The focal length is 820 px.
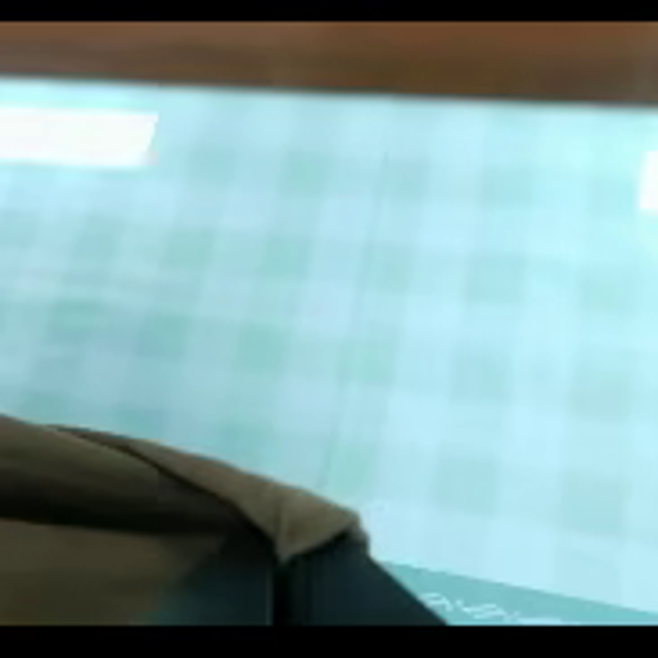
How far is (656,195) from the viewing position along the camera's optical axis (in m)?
0.620

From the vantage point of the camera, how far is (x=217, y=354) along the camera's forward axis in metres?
0.613

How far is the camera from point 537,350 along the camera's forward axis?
1.918ft

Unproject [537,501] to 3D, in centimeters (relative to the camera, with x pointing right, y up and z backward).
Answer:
(13.5, -11.2, -54.0)

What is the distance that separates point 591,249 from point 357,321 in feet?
0.575

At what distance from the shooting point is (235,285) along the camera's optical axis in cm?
63.6

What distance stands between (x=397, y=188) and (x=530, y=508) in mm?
266

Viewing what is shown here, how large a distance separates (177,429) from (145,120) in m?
0.286

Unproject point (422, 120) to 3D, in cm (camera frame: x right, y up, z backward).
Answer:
(7.5, 16.7, -67.7)

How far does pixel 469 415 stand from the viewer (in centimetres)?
57.1

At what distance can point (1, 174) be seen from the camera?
0.709 metres

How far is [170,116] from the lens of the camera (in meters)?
0.712

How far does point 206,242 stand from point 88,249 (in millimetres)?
100

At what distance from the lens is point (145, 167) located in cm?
69.3

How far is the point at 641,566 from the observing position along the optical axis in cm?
51.4

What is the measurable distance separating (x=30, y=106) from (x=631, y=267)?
1.720ft

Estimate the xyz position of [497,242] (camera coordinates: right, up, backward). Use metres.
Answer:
(0.125, 0.064, -0.623)

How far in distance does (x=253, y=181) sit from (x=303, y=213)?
0.178 ft
